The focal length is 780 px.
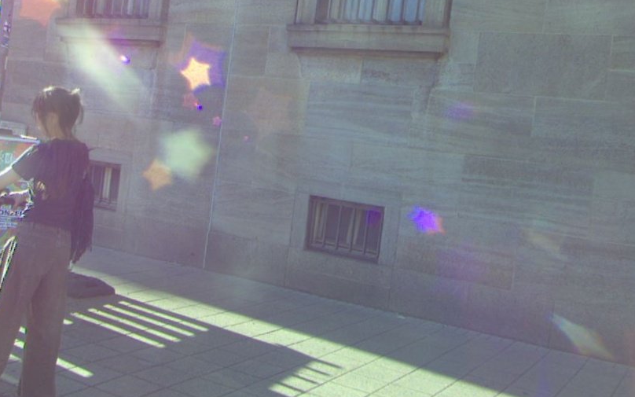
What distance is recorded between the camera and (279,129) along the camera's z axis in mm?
7953

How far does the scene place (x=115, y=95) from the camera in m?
9.04

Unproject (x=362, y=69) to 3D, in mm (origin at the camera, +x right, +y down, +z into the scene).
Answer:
(430, -1212, 7557)

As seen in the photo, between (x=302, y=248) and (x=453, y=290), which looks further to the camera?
(x=302, y=248)

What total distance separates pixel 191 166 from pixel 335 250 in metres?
1.93

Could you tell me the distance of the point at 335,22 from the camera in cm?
771

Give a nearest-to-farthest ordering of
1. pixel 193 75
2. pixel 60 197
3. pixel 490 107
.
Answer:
pixel 60 197
pixel 490 107
pixel 193 75

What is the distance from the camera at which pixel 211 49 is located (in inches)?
330

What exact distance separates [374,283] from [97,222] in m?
3.79

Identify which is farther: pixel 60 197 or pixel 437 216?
pixel 437 216

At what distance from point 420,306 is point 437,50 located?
88.2 inches

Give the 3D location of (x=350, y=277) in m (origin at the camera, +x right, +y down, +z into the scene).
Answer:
(0.31, 0.73, 7.55)

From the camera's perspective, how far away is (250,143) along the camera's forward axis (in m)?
8.11

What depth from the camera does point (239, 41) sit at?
26.9 ft

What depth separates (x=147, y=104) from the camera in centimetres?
880

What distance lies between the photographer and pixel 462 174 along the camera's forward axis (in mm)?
7067

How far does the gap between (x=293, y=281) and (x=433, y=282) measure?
4.77 feet

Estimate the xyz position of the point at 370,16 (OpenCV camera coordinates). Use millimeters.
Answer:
(532, -1771, 7818)

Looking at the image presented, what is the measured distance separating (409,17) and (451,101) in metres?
1.05

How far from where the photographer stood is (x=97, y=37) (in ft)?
29.7

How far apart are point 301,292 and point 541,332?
2.32 meters

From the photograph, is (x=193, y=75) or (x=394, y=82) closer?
(x=394, y=82)

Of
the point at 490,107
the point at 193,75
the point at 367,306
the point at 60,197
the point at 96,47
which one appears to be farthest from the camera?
the point at 96,47
